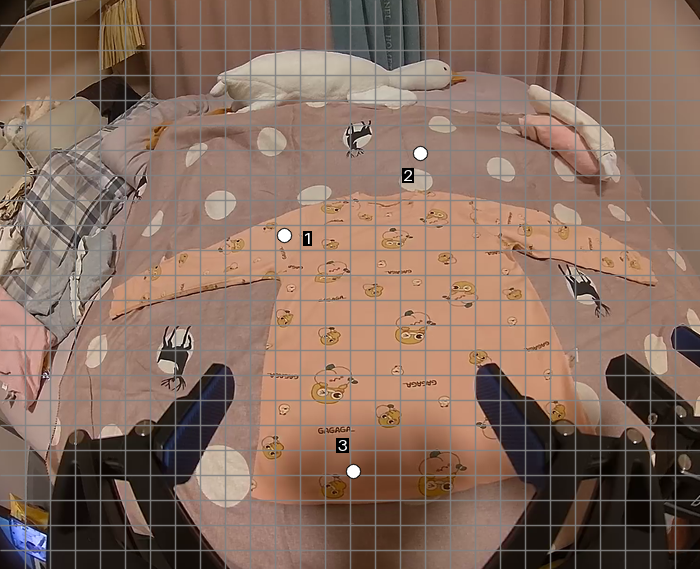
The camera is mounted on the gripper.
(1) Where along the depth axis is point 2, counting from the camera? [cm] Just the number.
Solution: 56.3
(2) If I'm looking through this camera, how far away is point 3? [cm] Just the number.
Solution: 23.3
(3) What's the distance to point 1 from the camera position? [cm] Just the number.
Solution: 47.0
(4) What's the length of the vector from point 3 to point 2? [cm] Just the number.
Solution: 58.6
